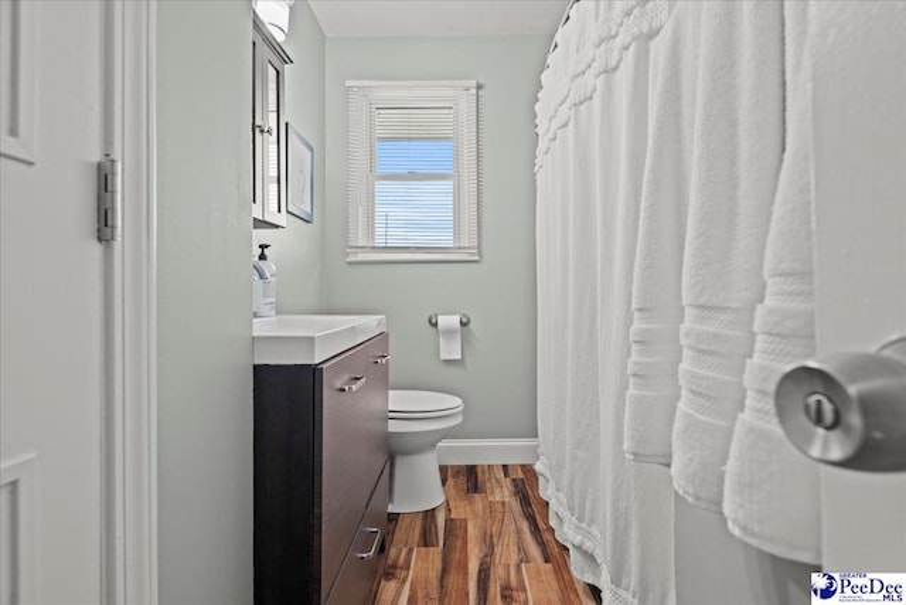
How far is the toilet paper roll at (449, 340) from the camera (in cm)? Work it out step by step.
Edges: (448, 314), (451, 361)
True span ≈ 24.5 cm
Span in pixels = sqrt((451 - 448)^2 + (361 - 314)^2) = 47 px
Focal length ≈ 550 px
Distance = focal length * true span / span in pixels = 550 * 24.5 / 47 = 286.7 cm
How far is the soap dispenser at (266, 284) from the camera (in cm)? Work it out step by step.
Edges: (265, 243), (264, 317)
True span ≈ 24.7 cm
Span in pixels = sqrt((265 - 264)^2 + (317 - 243)^2) = 74 px
Distance = focal length * true span / span in pixels = 550 * 24.7 / 74 = 183.6 cm
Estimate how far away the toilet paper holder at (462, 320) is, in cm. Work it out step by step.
Edges: (427, 320), (471, 320)
True span ≈ 23.8 cm
Span in pixels = 471 - 427 = 44 px
Distance = focal length * true span / span in pixels = 550 * 23.8 / 44 = 297.5 cm
